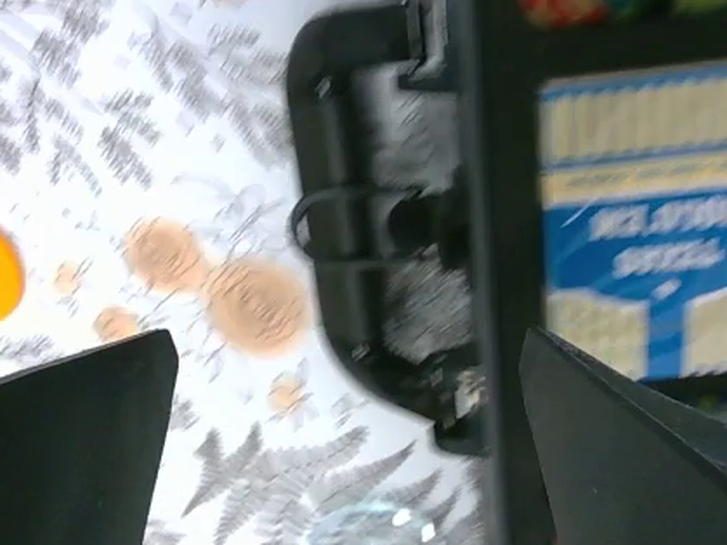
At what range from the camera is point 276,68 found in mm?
234

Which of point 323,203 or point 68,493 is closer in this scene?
point 68,493

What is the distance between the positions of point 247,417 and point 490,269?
0.137 meters

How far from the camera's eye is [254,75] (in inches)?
9.25

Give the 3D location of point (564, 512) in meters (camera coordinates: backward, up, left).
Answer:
(-0.122, -0.043, -0.036)

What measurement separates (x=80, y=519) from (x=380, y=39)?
0.485 ft

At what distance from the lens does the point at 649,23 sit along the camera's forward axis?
0.575ft

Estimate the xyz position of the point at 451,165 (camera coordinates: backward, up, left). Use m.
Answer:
(-0.241, 0.038, -0.031)

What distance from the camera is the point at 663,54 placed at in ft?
0.577

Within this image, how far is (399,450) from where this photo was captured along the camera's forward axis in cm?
29.1

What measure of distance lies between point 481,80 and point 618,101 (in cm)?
3.5

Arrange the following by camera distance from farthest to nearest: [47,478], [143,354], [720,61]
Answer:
[720,61]
[143,354]
[47,478]

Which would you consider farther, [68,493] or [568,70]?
[568,70]

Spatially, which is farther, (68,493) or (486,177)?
(486,177)

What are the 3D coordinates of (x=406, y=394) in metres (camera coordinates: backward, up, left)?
(-0.239, -0.043, -0.015)

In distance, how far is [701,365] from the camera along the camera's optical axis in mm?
202

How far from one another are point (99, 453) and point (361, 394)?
7.21 inches

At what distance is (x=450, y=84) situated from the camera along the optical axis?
18.7cm

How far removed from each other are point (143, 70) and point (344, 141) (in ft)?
0.254

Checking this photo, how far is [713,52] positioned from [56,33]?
206mm

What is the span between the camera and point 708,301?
7.64 inches

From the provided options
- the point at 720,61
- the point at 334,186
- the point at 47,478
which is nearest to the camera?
the point at 47,478

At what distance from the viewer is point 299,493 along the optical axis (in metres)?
0.301
